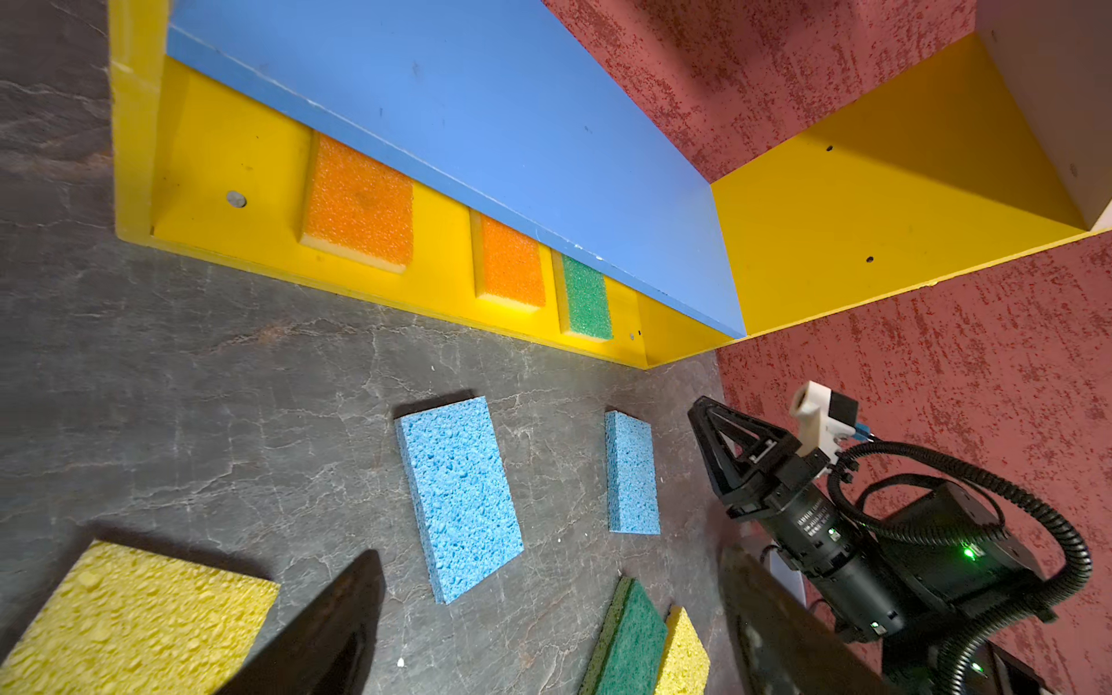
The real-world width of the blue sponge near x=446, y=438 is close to 8 centimeters.
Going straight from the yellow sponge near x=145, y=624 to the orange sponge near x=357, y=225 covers 22 centimeters.
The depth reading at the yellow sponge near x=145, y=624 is 17 centimeters.
